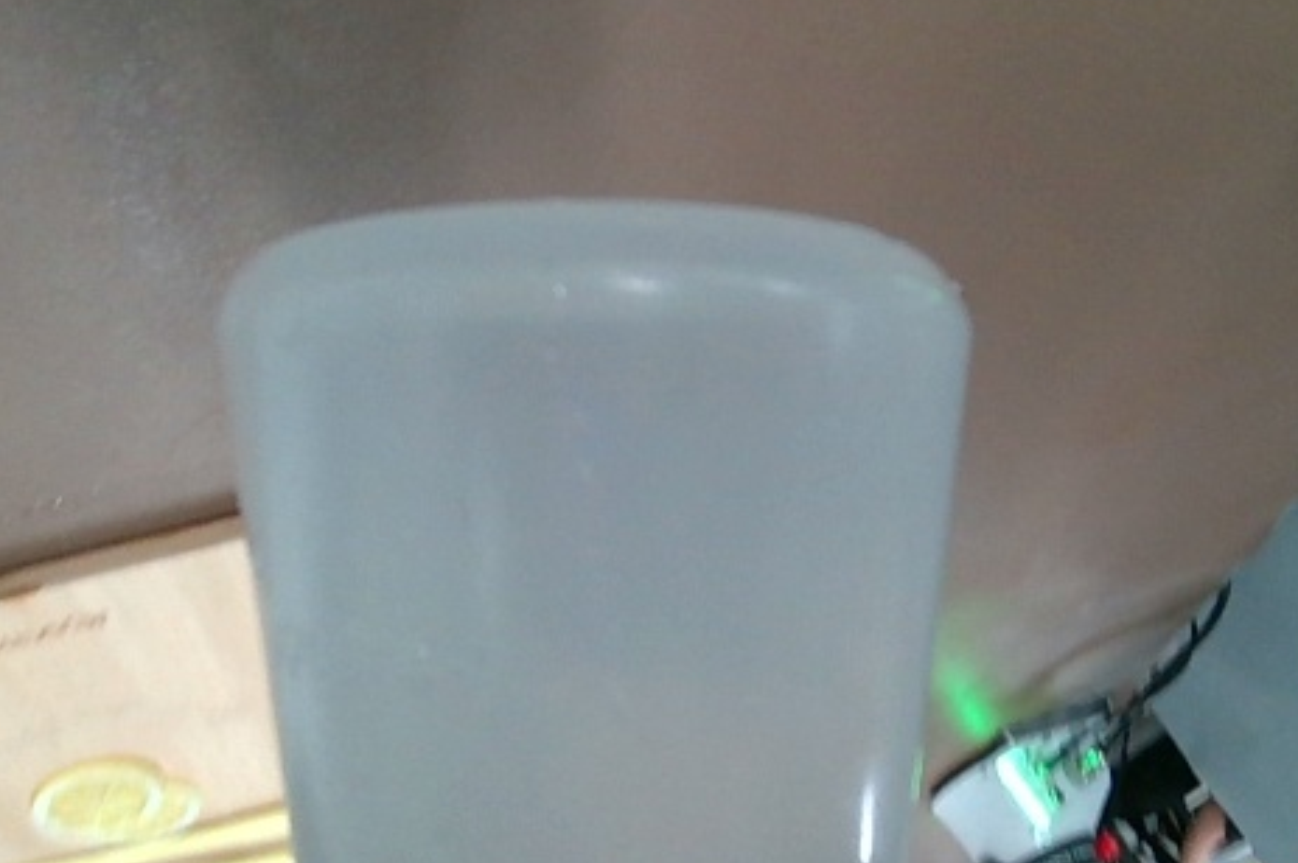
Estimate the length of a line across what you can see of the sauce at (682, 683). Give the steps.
Physical size ≈ 7.3 cm
Endpoints: (273, 683), (926, 683)
Size in pixels = 926 - 273 = 653 px
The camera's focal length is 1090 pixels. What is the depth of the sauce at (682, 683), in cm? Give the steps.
Depth = focal length * physical size / size in pixels = 1090 * 7.3 / 653 = 12.2 cm
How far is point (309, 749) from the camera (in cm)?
11.4
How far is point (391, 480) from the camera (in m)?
0.109
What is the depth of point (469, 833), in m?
0.111
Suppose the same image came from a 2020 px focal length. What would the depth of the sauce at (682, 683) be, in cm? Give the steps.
Depth = focal length * physical size / size in pixels = 2020 * 7.3 / 653 = 22.6 cm
